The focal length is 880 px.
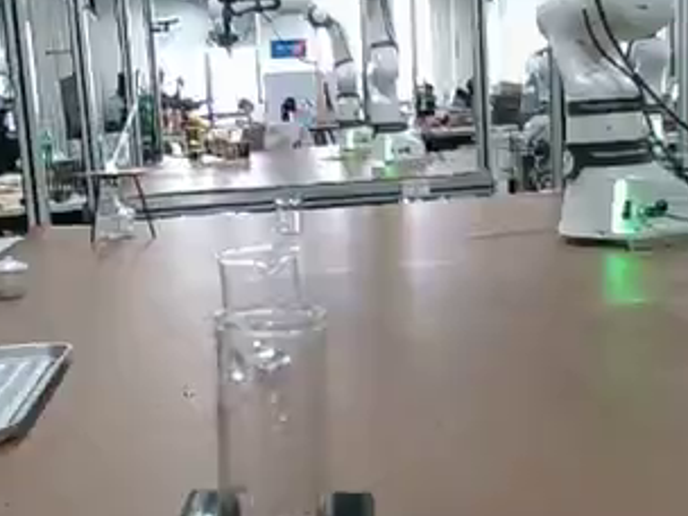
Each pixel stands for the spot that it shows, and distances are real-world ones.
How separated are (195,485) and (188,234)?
3.783ft

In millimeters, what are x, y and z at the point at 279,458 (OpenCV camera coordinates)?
(-11, 33, 144)

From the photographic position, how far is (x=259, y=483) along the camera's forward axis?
5.70 inches

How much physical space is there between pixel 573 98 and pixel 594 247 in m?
0.224

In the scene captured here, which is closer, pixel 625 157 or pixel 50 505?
pixel 50 505

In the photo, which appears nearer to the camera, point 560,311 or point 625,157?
point 560,311

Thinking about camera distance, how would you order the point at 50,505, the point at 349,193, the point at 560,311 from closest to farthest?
the point at 50,505
the point at 560,311
the point at 349,193

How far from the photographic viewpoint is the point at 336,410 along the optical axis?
0.648 metres

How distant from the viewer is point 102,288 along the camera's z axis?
118.3 centimetres

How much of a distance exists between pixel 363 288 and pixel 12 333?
407 mm

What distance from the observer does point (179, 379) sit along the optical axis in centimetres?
74.9

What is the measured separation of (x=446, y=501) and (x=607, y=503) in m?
0.086

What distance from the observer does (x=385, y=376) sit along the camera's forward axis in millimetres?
721

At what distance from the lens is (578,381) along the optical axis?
68.0 centimetres

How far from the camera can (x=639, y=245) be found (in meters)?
1.246

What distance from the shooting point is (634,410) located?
2.011 ft

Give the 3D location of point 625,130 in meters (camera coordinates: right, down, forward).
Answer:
(0.407, -0.185, 1.276)

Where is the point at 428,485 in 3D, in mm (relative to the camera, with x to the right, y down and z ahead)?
(49, 132, 512)

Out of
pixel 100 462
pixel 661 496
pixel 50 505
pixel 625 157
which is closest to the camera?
pixel 661 496

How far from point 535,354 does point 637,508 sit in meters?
0.298

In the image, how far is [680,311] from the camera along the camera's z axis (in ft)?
2.866

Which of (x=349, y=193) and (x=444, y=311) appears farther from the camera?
(x=349, y=193)

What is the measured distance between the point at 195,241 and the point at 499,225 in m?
0.537
